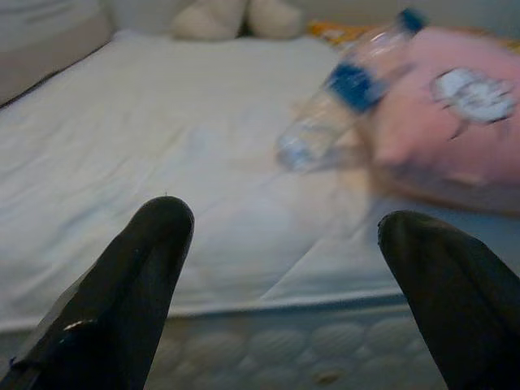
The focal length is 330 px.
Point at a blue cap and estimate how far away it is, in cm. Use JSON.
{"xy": [410, 19], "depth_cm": 34.3}
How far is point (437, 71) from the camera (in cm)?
34.3
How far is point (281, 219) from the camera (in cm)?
35.2
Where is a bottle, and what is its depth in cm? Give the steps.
Location: (374, 62)
Edges: (332, 72), (371, 108)
Size in the image = sqrt((371 - 332)^2 + (108 - 72)^2) = 53 px
Physical size: about 5.8 cm
Distance from the camera = focal length * physical size / size in the image = 330 * 5.8 / 53 = 36.1 cm
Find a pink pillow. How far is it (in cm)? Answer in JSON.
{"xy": [444, 140], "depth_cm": 29.1}
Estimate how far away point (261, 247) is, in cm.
33.2
